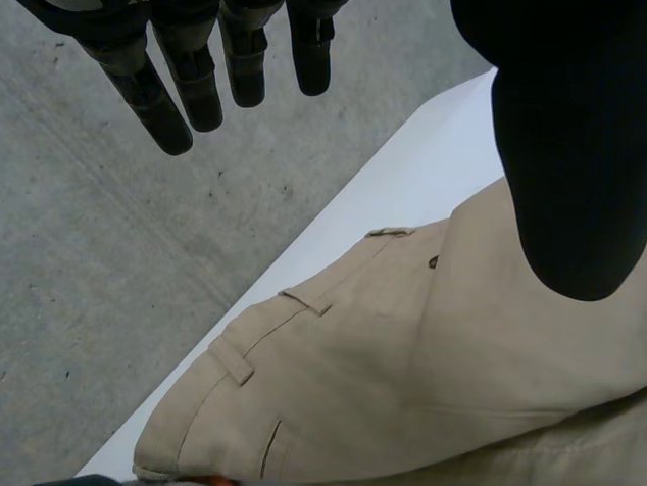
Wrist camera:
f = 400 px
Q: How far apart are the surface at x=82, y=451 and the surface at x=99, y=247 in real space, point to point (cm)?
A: 26.3 cm.
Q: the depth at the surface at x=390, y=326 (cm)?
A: 27.2 cm.
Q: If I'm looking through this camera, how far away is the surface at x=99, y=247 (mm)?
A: 534 mm.
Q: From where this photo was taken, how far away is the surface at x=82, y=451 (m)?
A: 0.505 m.
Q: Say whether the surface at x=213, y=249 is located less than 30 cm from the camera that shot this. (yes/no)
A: No.
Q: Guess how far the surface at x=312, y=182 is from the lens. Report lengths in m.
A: 0.735 m.
